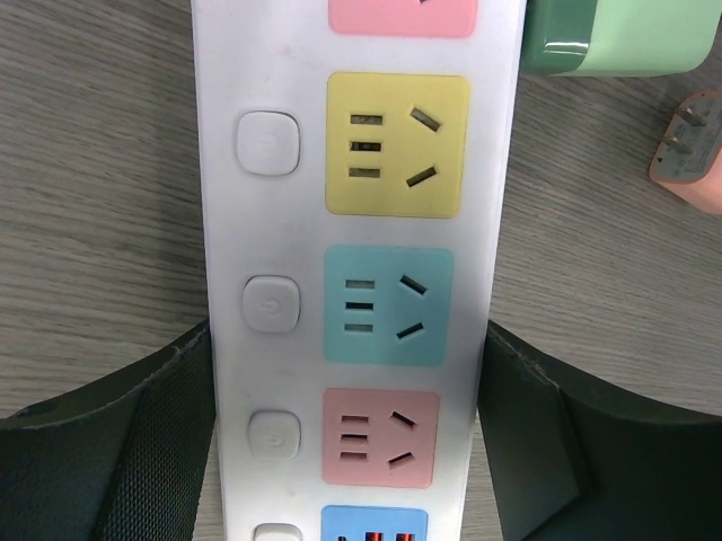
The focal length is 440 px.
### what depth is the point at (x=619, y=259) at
about 216 mm

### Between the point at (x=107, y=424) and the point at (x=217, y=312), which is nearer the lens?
the point at (x=107, y=424)

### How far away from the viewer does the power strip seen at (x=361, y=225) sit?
about 112 mm

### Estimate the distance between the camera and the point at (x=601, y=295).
about 219 mm

